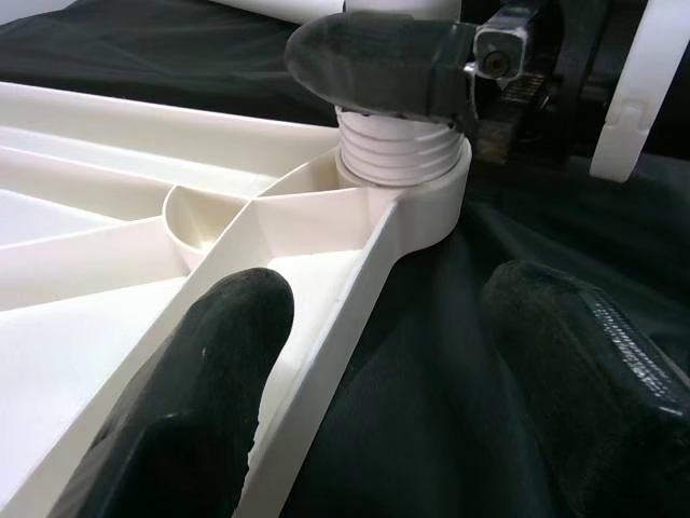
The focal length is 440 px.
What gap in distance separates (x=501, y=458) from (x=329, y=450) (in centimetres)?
4.8

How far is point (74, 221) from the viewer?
0.652 ft

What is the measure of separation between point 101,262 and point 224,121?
83 millimetres

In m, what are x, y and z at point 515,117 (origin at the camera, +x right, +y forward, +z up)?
(0.039, 0.101, 0.033)

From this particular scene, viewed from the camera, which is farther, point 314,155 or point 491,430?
point 314,155

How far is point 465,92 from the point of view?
10.1 cm

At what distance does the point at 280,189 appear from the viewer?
17.1cm

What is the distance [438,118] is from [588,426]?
7.6 cm

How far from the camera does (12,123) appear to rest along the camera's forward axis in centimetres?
24.7

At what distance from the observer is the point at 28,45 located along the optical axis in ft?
1.114

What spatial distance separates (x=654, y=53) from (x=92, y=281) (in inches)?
7.31

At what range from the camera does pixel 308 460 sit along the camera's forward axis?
12.4 cm

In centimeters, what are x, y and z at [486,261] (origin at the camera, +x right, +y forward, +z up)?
(5.2, 16.5, -0.1)

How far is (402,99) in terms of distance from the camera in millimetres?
110

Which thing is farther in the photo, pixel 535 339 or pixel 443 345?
pixel 443 345

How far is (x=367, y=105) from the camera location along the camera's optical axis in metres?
0.118

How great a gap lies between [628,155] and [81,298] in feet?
0.608

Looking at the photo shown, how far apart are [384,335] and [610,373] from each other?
9.3 cm

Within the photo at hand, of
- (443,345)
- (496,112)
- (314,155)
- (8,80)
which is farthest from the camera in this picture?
(8,80)

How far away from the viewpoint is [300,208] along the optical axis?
6.30 inches

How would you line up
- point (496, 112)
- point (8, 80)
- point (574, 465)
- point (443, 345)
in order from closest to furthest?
point (574, 465) → point (496, 112) → point (443, 345) → point (8, 80)

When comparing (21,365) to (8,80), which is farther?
(8,80)

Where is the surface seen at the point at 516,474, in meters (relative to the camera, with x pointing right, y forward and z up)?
(0.045, 0.117, -0.058)
